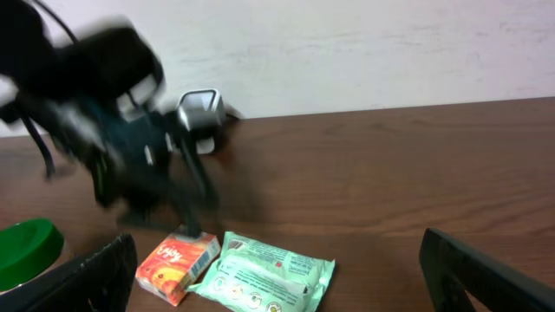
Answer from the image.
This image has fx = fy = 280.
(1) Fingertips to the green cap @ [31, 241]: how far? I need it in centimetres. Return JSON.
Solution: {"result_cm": 27.5}
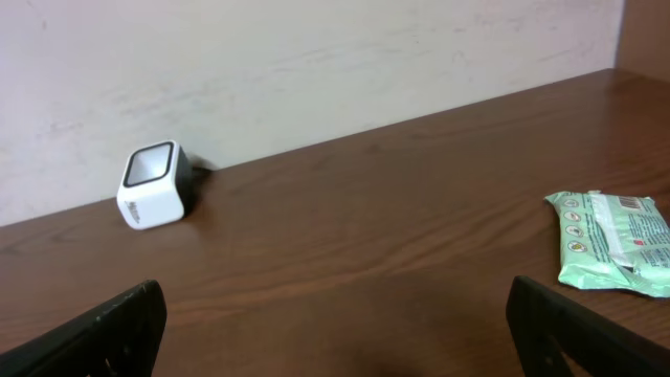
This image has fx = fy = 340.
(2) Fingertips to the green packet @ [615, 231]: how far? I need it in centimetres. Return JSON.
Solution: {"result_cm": 29.0}
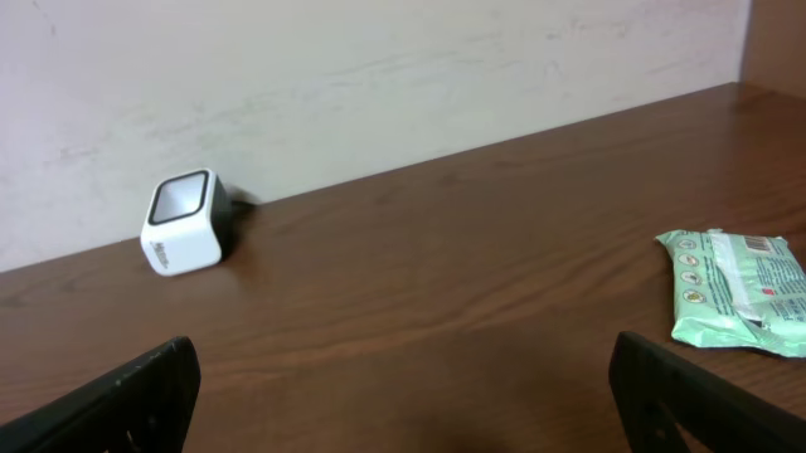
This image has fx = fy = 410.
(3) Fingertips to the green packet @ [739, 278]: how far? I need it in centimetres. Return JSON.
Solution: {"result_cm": 29.0}
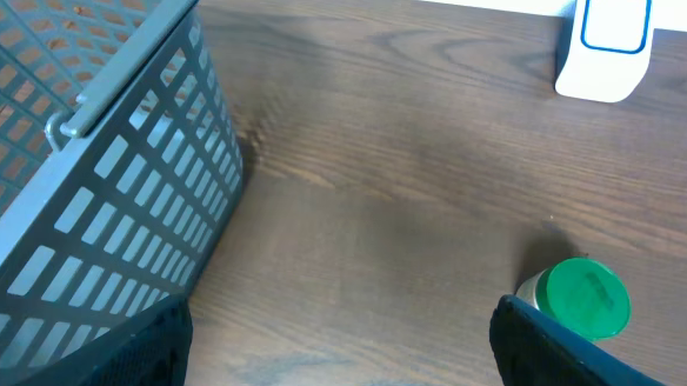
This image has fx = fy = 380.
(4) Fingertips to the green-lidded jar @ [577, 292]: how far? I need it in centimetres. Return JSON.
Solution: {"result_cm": 30.6}
